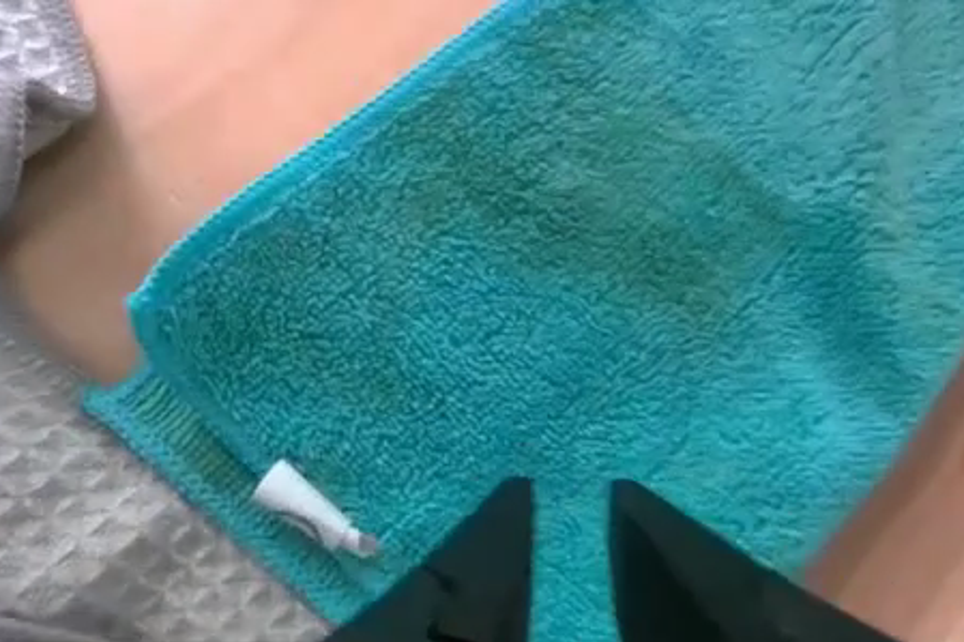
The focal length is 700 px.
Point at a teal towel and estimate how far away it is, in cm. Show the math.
Position in the image: (630, 260)
Edges: (438, 54), (906, 433)
Span in pixels = √((906 - 438)² + (433 - 54)²) = 602 px
Actual span ≈ 15.1 cm
Distance from the camera = focal length × actual span / span in pixels = 700 × 15.1 / 602 = 17.6 cm
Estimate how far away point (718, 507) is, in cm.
17.0
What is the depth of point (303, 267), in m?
0.148
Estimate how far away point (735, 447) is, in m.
0.175
